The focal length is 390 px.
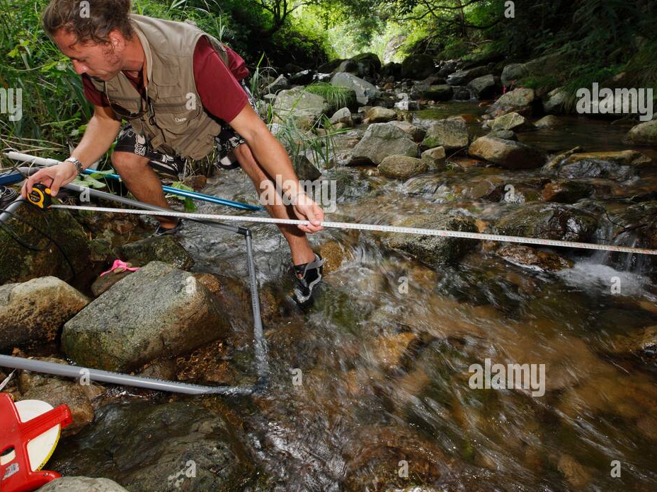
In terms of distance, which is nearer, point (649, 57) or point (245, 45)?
point (649, 57)

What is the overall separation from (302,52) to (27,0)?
54.6 feet

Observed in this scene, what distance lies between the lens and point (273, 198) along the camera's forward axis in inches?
103

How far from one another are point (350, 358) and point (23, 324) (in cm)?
199

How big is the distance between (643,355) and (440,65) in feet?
60.2

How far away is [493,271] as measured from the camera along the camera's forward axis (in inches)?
140

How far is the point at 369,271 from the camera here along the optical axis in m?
3.53

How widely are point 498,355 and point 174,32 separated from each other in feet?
9.18

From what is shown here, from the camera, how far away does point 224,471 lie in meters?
1.69

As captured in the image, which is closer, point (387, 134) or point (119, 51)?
point (119, 51)

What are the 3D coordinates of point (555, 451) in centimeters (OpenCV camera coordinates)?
(112, 101, 211)

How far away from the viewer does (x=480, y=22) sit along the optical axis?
1680 cm

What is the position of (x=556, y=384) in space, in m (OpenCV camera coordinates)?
(1.34, 0.81, 2.50)

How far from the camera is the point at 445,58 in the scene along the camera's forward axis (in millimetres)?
18589

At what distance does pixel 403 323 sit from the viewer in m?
2.95

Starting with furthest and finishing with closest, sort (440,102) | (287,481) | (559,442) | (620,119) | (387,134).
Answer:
(440,102), (620,119), (387,134), (559,442), (287,481)

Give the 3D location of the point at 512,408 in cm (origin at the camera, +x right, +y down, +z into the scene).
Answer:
(101, 89, 232)

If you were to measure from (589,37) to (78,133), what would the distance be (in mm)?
10015

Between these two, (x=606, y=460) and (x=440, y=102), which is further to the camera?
(x=440, y=102)

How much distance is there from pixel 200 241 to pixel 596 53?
9.30 m

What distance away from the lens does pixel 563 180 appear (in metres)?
4.80

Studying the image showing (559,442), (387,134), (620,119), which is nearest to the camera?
(559,442)

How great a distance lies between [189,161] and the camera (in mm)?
4673
